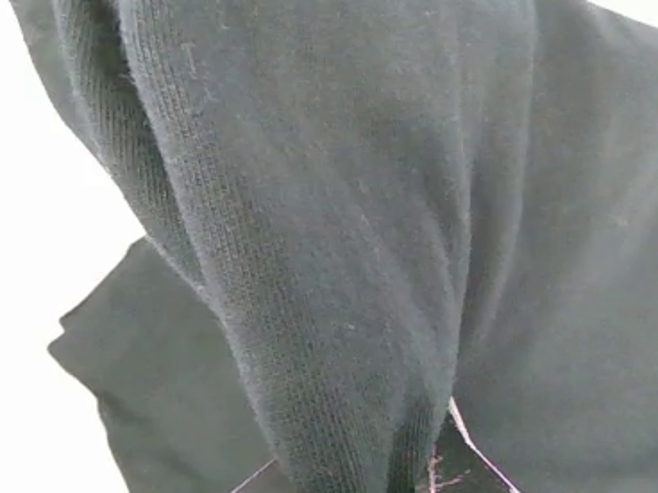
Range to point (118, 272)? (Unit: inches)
17

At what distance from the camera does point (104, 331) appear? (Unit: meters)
0.42

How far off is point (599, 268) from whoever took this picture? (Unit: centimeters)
22

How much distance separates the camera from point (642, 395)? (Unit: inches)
9

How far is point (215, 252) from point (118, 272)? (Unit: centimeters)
35

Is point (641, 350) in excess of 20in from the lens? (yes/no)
No.

